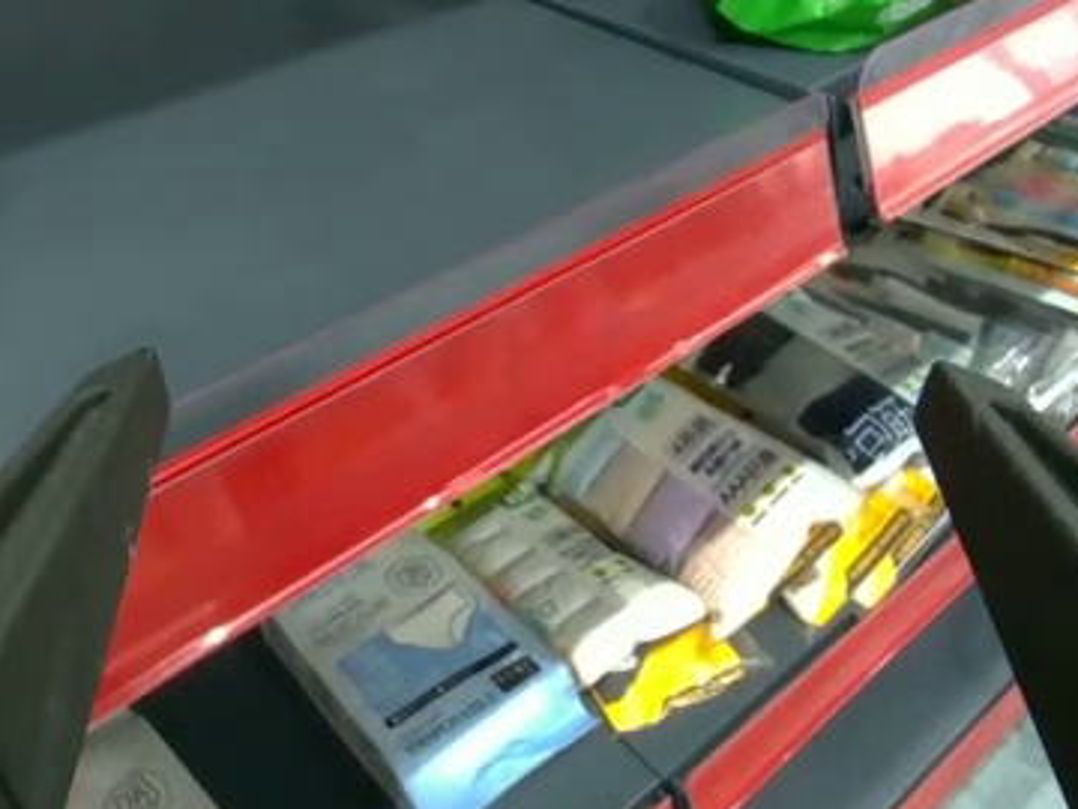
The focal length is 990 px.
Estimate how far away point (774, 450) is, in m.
0.67
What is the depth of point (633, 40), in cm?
34.6
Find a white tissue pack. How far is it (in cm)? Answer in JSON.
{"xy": [447, 693], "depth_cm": 57.7}
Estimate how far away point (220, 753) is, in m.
0.60
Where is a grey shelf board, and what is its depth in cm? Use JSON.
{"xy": [232, 145], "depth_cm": 29.8}
